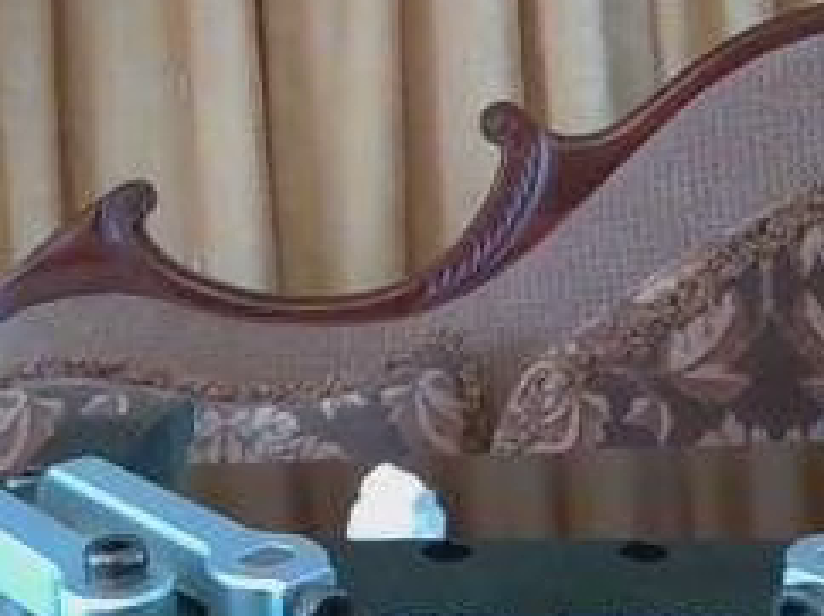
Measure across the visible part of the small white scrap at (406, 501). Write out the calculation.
Physical size ≈ 3.6 cm
Edge pixels: (355, 501), (440, 501)
Size in pixels = 440 − 355 = 85 px
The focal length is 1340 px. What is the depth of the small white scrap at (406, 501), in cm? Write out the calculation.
Depth = focal length × physical size ÷ size in pixels = 1340 × 3.6 ÷ 85 = 56.8 cm
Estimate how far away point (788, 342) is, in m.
1.557
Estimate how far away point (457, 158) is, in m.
2.428
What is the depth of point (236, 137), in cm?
243.8
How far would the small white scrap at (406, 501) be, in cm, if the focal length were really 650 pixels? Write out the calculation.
Depth = focal length × physical size ÷ size in pixels = 650 × 3.6 ÷ 85 = 27.5 cm
